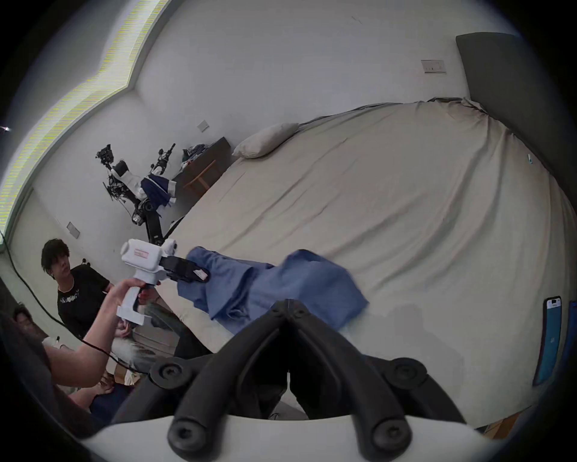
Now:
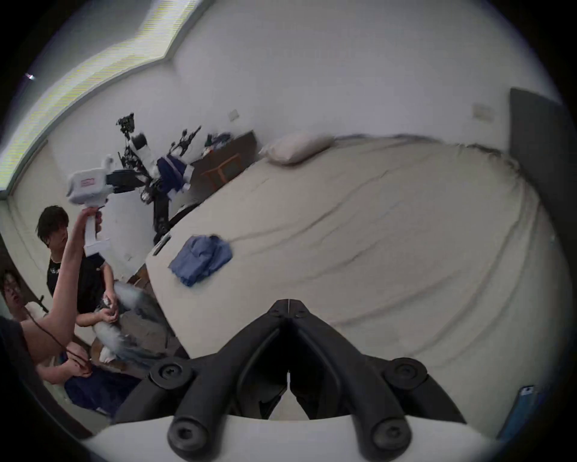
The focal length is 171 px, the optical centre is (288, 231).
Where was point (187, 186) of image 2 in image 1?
[173, 199]
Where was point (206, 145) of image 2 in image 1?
[183, 160]
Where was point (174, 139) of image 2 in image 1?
[152, 161]
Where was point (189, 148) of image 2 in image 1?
[168, 165]
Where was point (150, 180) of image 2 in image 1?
[138, 202]
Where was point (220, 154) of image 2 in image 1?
[198, 164]
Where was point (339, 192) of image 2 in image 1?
[304, 166]
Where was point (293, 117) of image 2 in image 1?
[257, 115]
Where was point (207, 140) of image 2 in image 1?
[184, 155]
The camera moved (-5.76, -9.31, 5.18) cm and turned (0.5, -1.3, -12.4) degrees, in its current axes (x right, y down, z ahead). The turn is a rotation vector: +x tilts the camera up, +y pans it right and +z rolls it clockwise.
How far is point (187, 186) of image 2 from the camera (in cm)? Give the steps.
In image 1: (173, 199)
Lens distortion: too large to triangulate
Depth by eye ~ 122.8 cm
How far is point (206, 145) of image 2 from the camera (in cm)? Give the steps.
In image 1: (183, 160)
Lens distortion: too large to triangulate
Depth by eye ~ 189.8 cm
